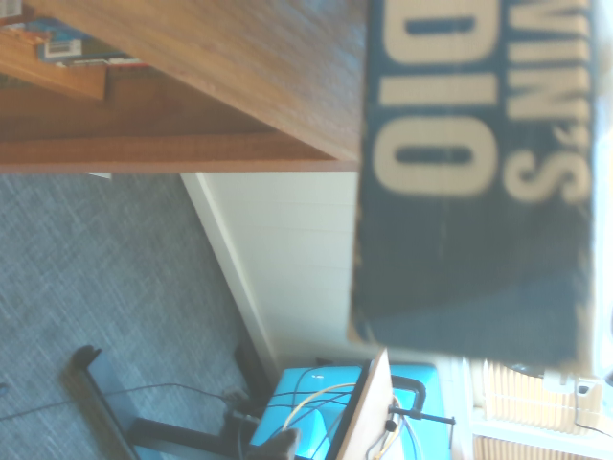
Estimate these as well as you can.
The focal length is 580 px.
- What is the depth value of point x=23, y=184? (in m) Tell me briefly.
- Somewhere near 1.282 m.
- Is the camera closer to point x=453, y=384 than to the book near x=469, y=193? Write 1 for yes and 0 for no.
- 0
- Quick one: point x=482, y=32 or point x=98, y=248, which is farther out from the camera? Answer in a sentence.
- Point x=98, y=248 is further away.
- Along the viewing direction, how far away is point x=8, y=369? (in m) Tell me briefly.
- Depth: 1.255 m.
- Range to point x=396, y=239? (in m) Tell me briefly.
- Depth: 0.074 m.
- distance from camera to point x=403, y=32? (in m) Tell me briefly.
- Estimated at 0.077 m.
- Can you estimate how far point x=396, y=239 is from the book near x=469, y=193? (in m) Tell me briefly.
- Best guess: 0.011 m.
